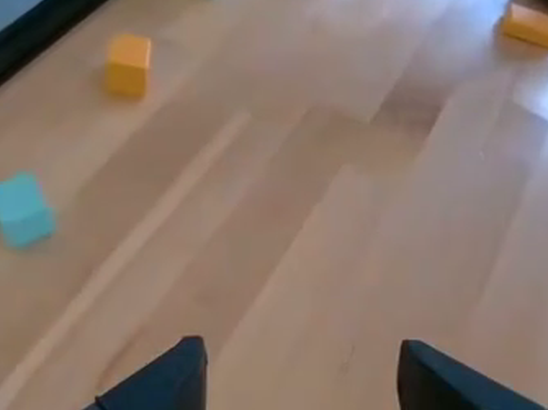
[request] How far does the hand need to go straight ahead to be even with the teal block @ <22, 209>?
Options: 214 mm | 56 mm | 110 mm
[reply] 214 mm
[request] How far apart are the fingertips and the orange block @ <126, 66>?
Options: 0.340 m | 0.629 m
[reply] 0.340 m
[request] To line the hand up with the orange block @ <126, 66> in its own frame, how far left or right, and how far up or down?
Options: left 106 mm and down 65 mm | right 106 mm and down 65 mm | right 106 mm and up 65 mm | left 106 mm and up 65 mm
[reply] left 106 mm and up 65 mm
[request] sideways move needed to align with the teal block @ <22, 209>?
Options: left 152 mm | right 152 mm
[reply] left 152 mm
